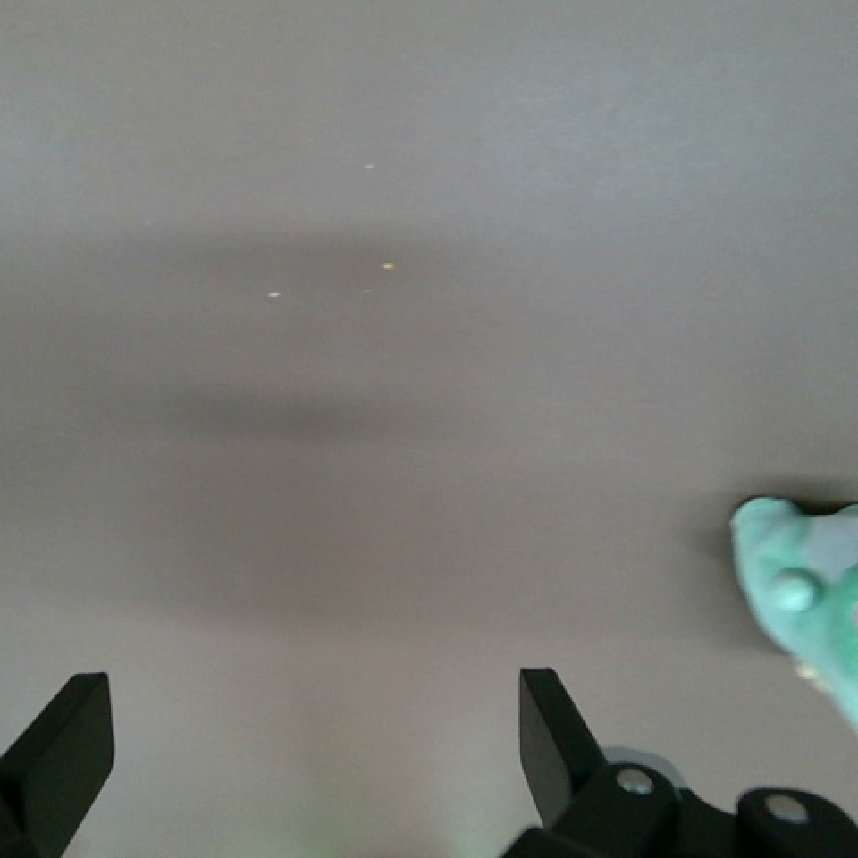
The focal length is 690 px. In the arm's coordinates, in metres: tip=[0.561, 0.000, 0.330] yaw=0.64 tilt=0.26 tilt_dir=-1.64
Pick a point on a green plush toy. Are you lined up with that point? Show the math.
Green plush toy: at (835, 585)
Spot straight below the gripper: (424, 369)
Offset right in the picture ≈ 0.231 m
Offset up in the picture ≈ -0.086 m
Picture right, in the arm's axes = (cos(yaw), sin(yaw)) = (cos(0.64), sin(0.64)) = (0.802, 0.597)
Picture up, in the arm's axes = (-sin(yaw), cos(yaw)) = (-0.597, 0.802)
Move = offset right · picture right + offset up · picture up = 0.231 · (0.802, 0.597) + (-0.086) · (-0.597, 0.802) = (0.237, 0.069) m
New position = tip + move = (0.561, 0.000) + (0.237, 0.069) = (0.798, 0.069) m
Length of the move = √(0.237² + 0.069²) = 0.247 m
Lined up (within 0.02 m)? 0.247 ≥ 0.02, so no
